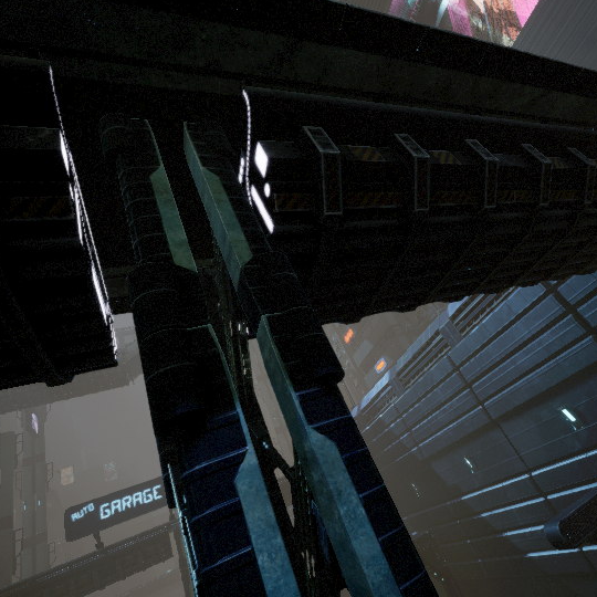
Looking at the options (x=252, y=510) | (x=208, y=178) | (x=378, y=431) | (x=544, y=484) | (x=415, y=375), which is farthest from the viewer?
(x=378, y=431)

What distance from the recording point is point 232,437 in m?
2.19

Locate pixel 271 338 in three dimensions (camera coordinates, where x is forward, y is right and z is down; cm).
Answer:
(273, -21, 32)

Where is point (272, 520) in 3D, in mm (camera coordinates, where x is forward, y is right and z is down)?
(1946, -145, 1253)

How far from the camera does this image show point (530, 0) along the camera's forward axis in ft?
130

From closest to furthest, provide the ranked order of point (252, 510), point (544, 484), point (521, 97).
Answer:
point (252, 510) → point (521, 97) → point (544, 484)

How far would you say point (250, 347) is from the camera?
61.2 metres

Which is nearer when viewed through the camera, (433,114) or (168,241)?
(168,241)

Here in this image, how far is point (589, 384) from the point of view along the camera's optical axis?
11956 millimetres

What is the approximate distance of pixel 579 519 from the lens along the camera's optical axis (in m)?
10.2

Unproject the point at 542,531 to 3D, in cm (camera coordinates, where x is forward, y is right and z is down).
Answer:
(1394, 1014, 970)

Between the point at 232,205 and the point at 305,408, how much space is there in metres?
2.24

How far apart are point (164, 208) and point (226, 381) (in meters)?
1.87

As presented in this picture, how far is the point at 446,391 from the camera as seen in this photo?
17742 millimetres

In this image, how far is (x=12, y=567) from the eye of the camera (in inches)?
1174

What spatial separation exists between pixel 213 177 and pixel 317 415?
2768 mm

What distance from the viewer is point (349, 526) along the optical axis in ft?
6.60

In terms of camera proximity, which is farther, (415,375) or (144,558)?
(144,558)

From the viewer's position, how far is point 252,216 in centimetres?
368

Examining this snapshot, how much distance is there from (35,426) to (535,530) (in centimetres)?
5256

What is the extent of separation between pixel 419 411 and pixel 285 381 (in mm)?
19497

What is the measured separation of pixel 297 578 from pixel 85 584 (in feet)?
92.6

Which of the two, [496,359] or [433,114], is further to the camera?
[496,359]
